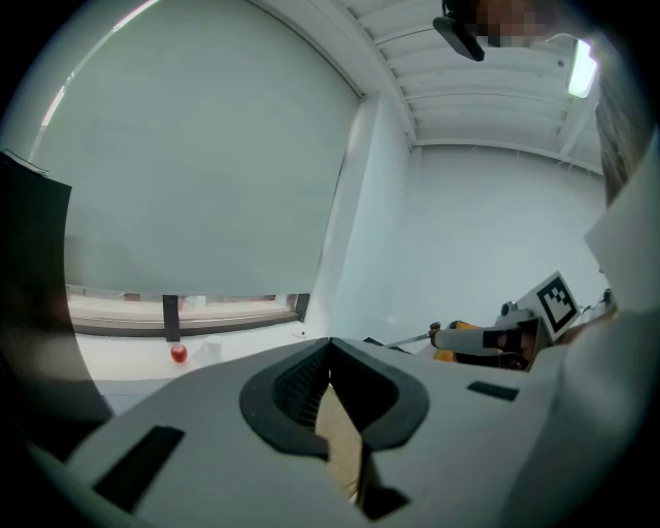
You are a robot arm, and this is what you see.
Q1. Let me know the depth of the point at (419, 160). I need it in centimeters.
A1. 166.7 centimeters

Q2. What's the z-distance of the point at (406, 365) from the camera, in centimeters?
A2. 6.3 centimeters

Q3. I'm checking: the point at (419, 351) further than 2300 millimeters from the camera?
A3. No

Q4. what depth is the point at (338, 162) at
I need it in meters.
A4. 1.081 meters

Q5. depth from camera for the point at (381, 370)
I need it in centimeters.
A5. 6.3 centimeters

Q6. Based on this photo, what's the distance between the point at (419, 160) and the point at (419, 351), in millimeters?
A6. 2410 millimeters

